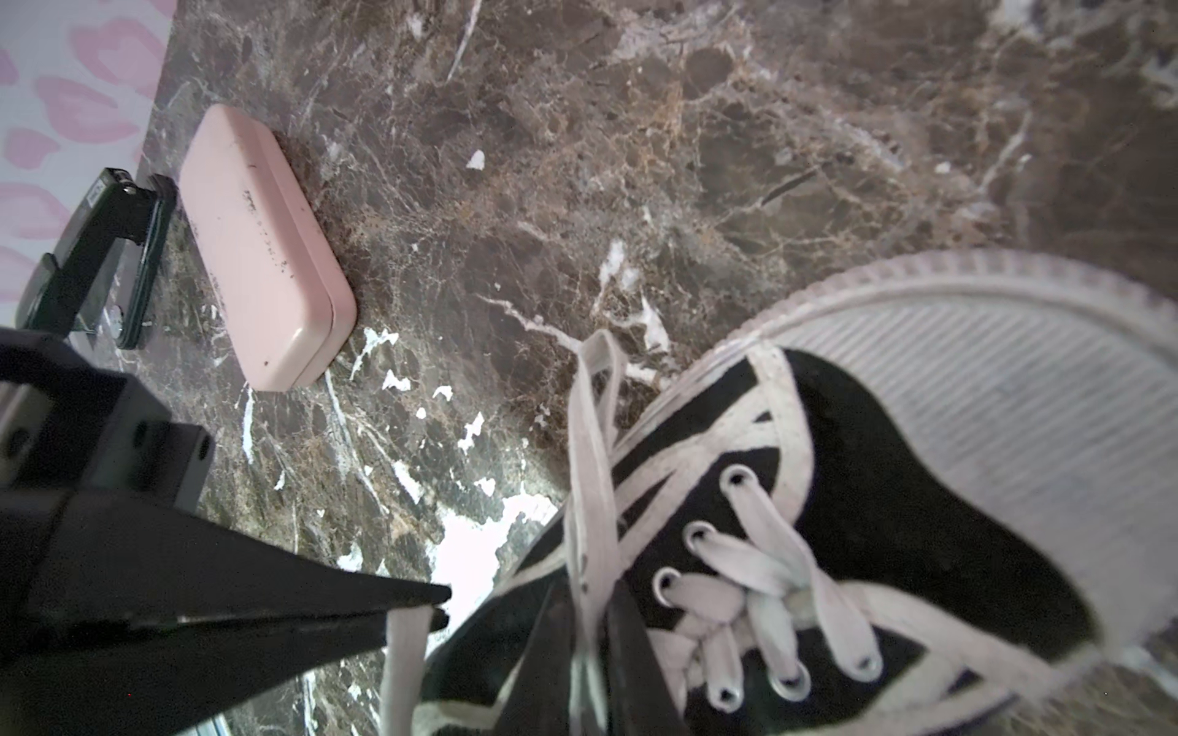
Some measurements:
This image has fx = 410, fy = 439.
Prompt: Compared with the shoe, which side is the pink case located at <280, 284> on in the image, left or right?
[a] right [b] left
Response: [b]

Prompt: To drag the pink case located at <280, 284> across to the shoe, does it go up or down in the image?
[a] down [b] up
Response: [a]

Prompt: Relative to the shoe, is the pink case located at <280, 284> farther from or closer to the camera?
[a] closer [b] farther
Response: [b]

